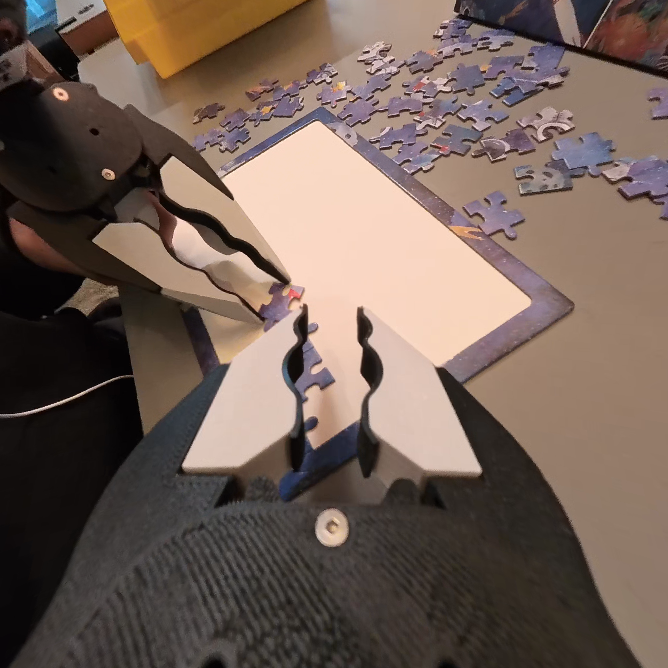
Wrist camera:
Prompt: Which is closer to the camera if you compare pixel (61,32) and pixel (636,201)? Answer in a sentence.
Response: In this photo, of pixel (61,32) and pixel (636,201), the one closer to the camera is pixel (636,201).

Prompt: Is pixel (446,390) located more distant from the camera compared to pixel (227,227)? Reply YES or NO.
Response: NO

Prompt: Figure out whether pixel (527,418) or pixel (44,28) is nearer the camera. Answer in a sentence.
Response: Comparing pixel (44,28) and pixel (527,418), the smaller distance from the camera belongs to pixel (527,418).

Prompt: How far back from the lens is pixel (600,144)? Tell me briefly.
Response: In camera coordinates, pixel (600,144) has a depth of 19.8 cm.

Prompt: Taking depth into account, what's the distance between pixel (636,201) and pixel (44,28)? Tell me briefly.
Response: The straight-line distance between pixel (636,201) and pixel (44,28) is 292.2 cm.

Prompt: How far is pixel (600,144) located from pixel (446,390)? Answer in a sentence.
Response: The vector from pixel (600,144) to pixel (446,390) has a length of 24.4 cm.

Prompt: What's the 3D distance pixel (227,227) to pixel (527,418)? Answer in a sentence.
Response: Measured in 3D, the distance from pixel (227,227) to pixel (527,418) is 20.6 cm.

